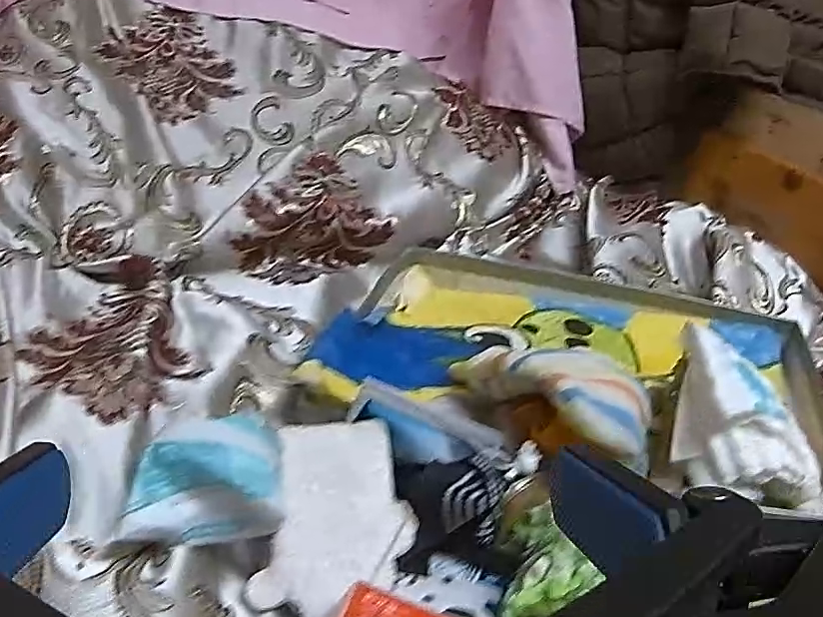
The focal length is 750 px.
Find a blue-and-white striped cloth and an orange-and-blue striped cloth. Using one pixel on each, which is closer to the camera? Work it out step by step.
Blue-and-white striped cloth: at (203, 476), depth ≈ 30.7 cm
Orange-and-blue striped cloth: at (580, 390), depth ≈ 36.4 cm
Depths: 30.7 < 36.4
Closer to the camera: blue-and-white striped cloth
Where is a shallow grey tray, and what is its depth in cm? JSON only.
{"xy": [812, 380], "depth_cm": 46.0}
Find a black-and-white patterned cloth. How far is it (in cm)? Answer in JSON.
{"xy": [451, 506], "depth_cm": 31.1}
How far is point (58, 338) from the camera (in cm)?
46.9
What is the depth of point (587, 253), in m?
0.75
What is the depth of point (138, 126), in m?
0.68
